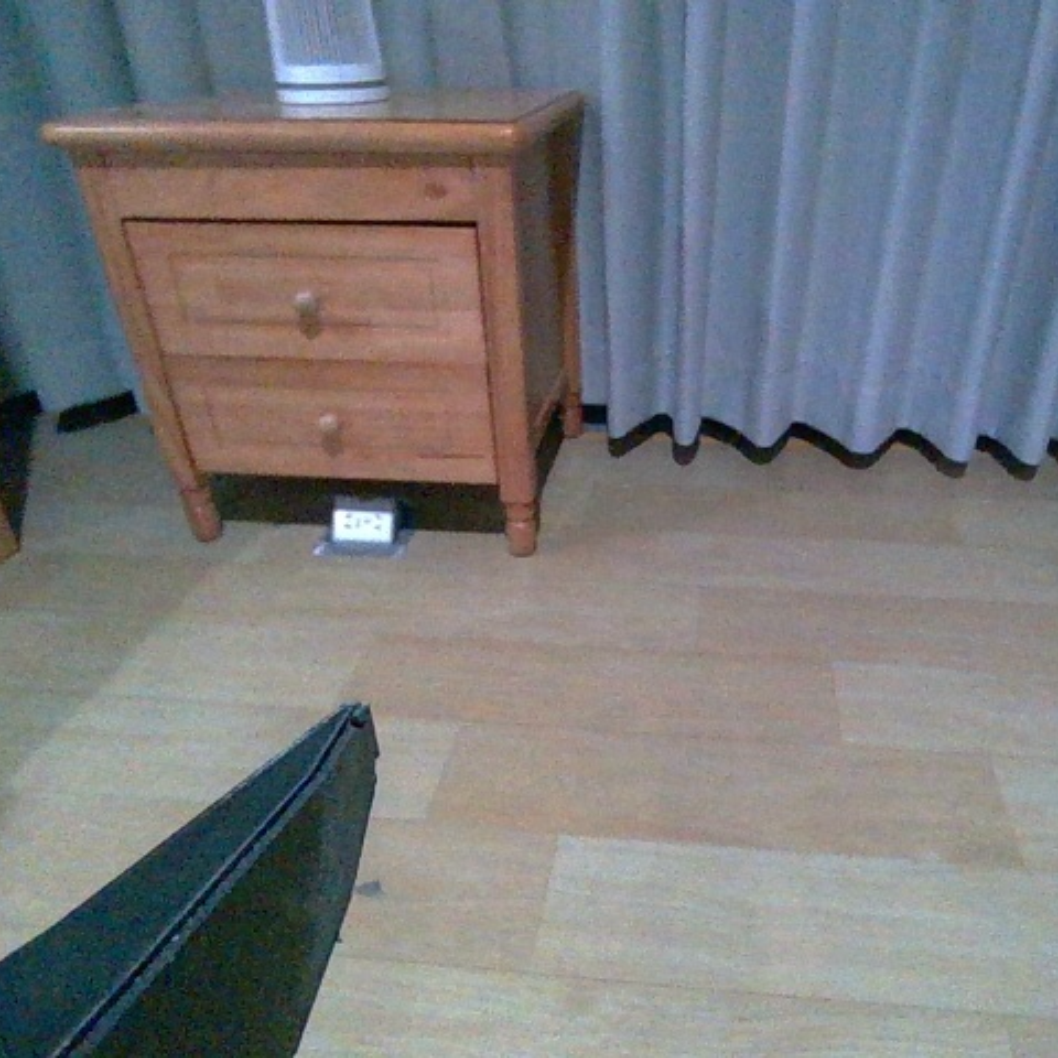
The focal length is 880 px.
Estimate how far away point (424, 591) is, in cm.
104.4
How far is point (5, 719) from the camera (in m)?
0.858
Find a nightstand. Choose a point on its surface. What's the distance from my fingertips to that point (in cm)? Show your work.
Where the fingertips would meet: at (724, 736), depth ≈ 10.0 cm
Nightstand: at (342, 281), depth ≈ 89.3 cm
Forward = object depth − fingertip depth = 89.3 − 10.0 = 79.3 cm
Right of the fingertips ≈ -32.7 cm
Down from the fingertips ≈ -28.7 cm
Distance = √(forward² + right² + down²) = √(79.3² + (-32.7)² + (-28.7)²) = 90.5 cm
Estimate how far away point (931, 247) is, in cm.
113.2
